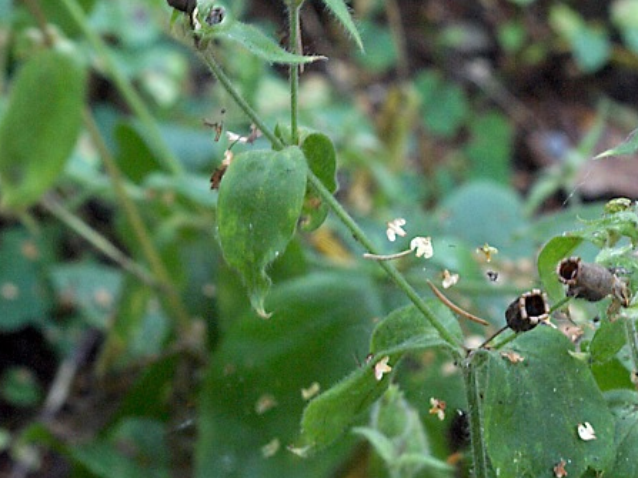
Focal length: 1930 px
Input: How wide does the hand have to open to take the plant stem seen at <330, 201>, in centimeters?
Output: 0.2
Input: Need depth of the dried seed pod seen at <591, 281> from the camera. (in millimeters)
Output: 318
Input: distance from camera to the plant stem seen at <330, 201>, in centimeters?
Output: 33.1
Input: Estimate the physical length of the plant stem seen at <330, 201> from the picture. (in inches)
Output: 2.7
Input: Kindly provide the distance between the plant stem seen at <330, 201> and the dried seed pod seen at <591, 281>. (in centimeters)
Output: 4.7
